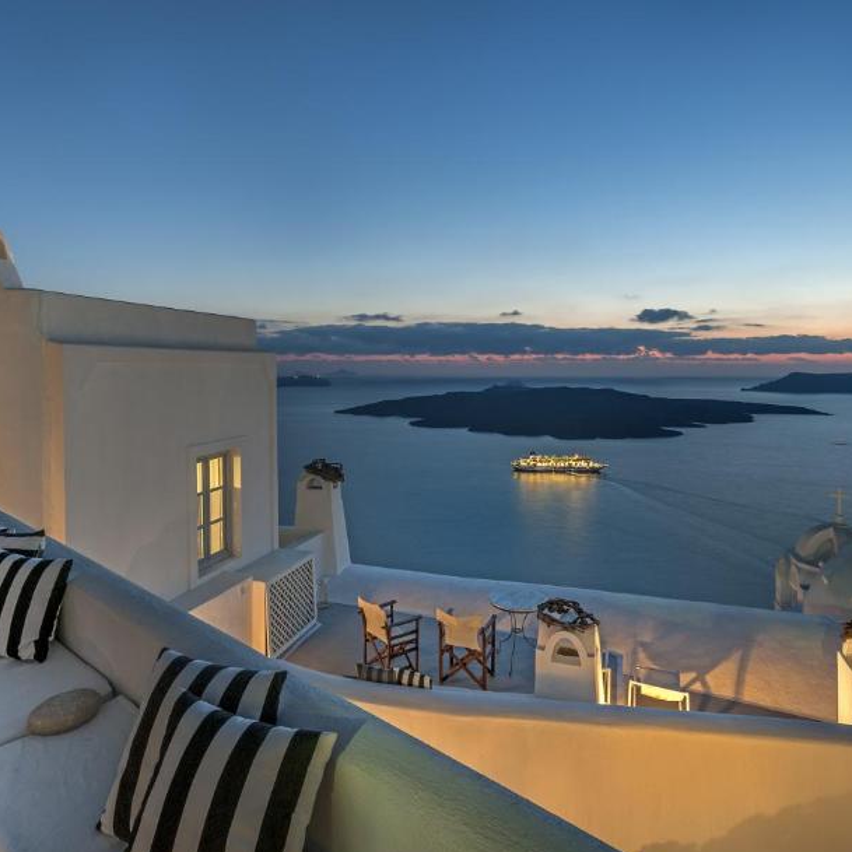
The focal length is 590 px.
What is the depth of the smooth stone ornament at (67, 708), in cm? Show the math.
Edges: (26, 724), (108, 698)
Actual size: about 27.5 cm
Size in the image = sqrt((108 - 26)^2 + (724 - 698)^2) = 86 px
Depth = focal length * actual size / size in the image = 590 * 27.5 / 86 = 188.7 cm
